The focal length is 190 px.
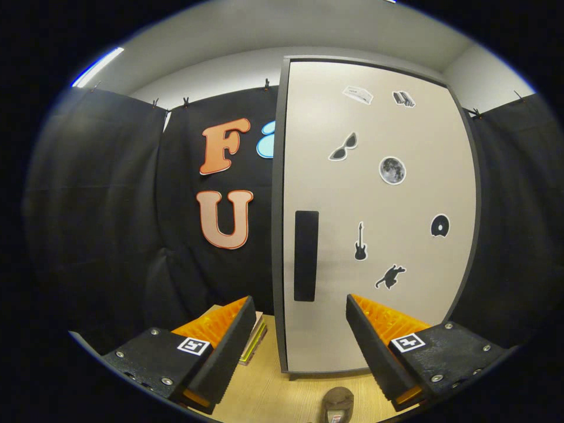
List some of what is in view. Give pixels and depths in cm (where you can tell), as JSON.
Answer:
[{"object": "wooden floor", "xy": [269, 394]}, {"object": "dark shoe", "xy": [337, 404]}, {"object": "tall shoe cabinet", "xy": [375, 223], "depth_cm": 24.6}, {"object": "dark upright handle", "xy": [305, 255], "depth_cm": 23.5}]

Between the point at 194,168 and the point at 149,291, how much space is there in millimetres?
790

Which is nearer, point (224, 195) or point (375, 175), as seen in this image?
point (375, 175)

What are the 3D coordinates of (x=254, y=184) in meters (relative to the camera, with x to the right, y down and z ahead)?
(-0.119, -0.133, 0.806)

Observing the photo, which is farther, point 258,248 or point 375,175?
point 258,248

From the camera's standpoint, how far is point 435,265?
0.756ft

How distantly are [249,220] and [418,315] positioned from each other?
0.715 metres

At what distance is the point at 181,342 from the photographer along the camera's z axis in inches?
2.46

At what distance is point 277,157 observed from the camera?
0.868ft

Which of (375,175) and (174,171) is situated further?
(174,171)

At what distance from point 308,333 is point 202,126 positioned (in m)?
1.072

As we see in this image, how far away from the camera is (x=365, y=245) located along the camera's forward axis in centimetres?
24.9

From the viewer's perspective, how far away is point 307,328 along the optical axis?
0.265 meters

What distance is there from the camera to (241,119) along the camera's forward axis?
2.714 feet

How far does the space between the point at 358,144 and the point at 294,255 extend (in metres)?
0.203

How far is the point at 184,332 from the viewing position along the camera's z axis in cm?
7.9

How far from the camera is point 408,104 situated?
0.748 ft

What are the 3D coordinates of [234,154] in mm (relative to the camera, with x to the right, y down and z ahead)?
(-218, -299, 826)
